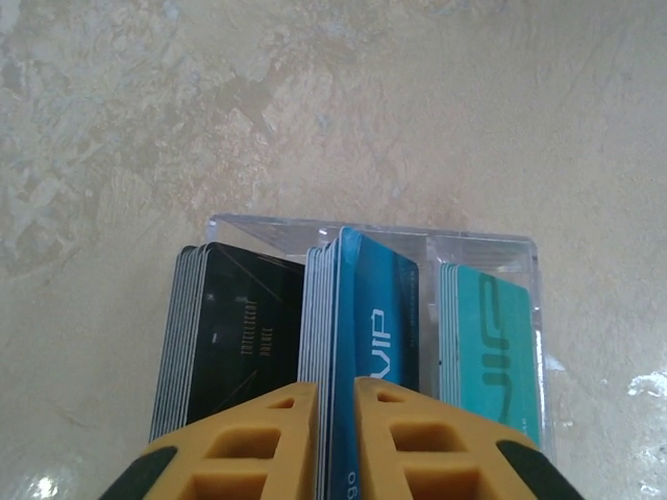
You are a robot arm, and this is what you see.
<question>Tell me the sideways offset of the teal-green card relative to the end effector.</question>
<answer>Measured left/right from the fingertips, the teal-green card sits 4.9 cm to the right.</answer>
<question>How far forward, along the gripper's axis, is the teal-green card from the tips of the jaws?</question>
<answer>The forward distance from the fingertips along the gripper's pointing direction to the teal-green card is 3.1 cm.</answer>
